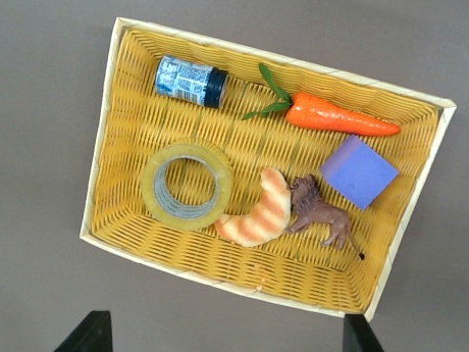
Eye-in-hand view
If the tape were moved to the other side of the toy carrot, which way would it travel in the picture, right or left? right
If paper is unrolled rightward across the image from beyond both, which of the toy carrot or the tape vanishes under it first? the tape
